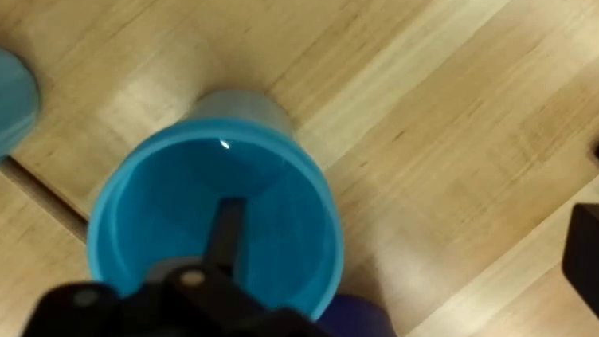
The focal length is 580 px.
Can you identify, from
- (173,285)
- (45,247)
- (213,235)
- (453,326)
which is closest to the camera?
(173,285)

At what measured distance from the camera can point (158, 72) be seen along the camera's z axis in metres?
0.288

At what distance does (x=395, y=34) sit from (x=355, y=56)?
0.073ft

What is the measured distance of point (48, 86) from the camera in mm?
288

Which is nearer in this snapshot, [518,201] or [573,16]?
[573,16]

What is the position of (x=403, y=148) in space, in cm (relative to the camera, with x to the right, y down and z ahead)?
(5.4, -1.0, 30.3)

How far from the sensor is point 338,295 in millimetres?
324

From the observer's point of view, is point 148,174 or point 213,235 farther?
point 148,174

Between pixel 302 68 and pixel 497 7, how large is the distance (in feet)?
0.329

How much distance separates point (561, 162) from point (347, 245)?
0.401 ft

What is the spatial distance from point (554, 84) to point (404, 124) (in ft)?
0.260

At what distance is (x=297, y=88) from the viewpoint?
292mm

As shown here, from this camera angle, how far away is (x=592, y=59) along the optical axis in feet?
0.964

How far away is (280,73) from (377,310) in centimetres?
13.9

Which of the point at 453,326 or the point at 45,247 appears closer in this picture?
the point at 45,247

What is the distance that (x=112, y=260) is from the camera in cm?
18.5

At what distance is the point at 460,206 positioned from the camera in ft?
1.029

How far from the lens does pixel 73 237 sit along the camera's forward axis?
31.0cm

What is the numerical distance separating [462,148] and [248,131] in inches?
6.51

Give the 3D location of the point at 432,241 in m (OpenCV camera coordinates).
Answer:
(0.072, 0.040, 0.319)

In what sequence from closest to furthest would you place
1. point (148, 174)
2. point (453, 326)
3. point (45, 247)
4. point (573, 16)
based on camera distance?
1. point (148, 174)
2. point (573, 16)
3. point (45, 247)
4. point (453, 326)

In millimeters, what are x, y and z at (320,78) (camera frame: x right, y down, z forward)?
(11, -45, 292)

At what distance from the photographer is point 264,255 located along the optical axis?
0.225 m
